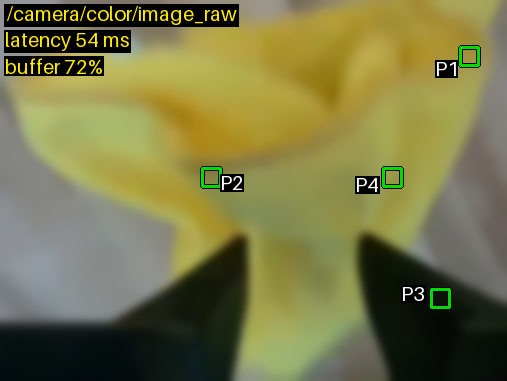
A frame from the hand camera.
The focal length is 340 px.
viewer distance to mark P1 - 0.148 m
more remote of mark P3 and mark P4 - Mark P4
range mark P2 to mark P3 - 0.108 m
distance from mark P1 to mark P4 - 0.064 m
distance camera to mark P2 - 0.153 m
